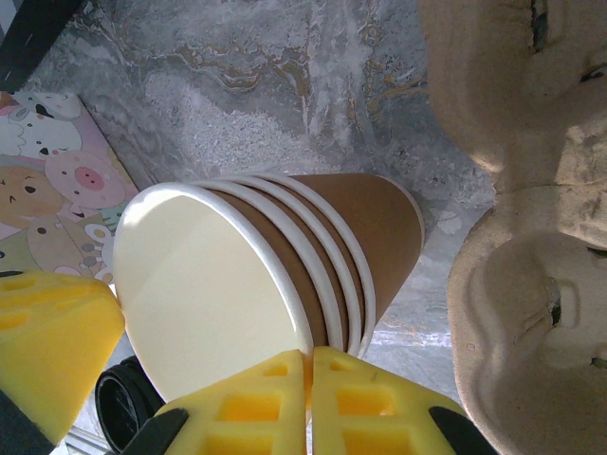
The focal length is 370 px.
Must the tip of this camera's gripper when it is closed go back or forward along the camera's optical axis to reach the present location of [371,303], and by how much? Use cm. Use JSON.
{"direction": "forward", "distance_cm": 2.5}

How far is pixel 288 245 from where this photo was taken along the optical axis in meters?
0.096

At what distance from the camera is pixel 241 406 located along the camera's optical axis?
0.071 metres

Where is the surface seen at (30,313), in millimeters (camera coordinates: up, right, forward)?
(-25, -80, 107)

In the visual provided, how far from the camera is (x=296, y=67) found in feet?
0.715

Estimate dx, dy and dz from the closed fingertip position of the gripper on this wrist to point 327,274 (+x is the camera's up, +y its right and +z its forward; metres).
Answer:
(0.023, 0.005, 0.006)

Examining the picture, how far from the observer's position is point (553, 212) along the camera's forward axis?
4.49 inches

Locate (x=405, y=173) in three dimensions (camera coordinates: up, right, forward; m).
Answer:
(0.029, 0.053, 0.195)

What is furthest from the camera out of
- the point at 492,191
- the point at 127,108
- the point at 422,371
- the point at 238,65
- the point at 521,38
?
the point at 127,108

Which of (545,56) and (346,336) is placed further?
(545,56)

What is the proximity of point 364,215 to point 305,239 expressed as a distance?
0.042 metres

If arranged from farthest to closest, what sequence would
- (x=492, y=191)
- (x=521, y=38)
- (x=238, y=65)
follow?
(x=238, y=65)
(x=492, y=191)
(x=521, y=38)

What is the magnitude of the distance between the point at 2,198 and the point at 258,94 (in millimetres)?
202

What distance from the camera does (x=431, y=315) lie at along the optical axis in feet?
0.677

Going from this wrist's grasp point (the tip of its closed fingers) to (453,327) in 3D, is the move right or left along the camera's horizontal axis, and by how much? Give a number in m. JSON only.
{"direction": "right", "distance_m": 0.053}

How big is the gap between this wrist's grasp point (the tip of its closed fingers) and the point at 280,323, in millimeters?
74

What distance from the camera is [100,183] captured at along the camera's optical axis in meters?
0.325

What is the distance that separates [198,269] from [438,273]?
0.125 meters

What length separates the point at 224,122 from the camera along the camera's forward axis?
26.3cm

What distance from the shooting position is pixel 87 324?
114 mm

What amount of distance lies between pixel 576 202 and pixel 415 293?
4.44 inches

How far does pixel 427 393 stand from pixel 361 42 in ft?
0.583

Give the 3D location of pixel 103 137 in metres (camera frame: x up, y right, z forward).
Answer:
(0.088, -0.196, 0.359)

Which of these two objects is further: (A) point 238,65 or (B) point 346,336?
(A) point 238,65

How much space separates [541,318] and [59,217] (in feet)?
1.040

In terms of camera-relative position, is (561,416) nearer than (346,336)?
No

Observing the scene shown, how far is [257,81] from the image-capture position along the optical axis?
0.778ft
